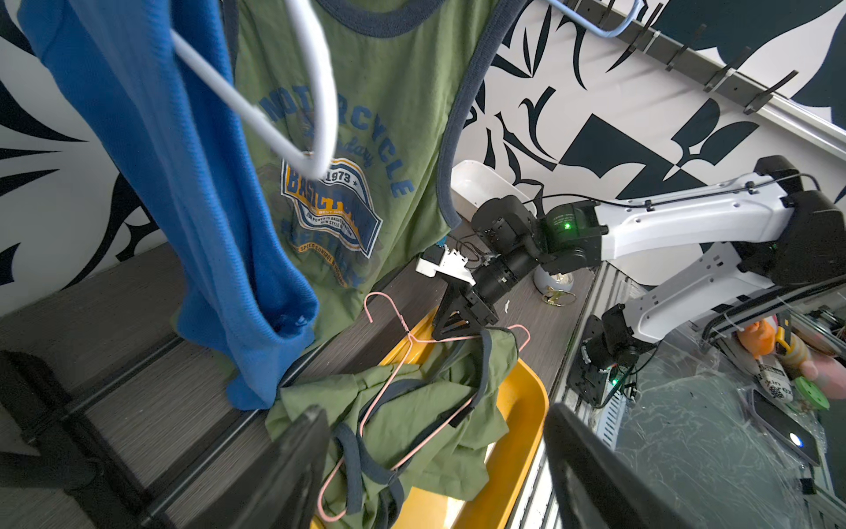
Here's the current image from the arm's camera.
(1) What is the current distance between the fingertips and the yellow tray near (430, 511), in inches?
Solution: about 16.9 inches
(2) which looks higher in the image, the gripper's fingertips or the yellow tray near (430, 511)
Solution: the gripper's fingertips
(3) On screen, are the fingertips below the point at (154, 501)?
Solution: no
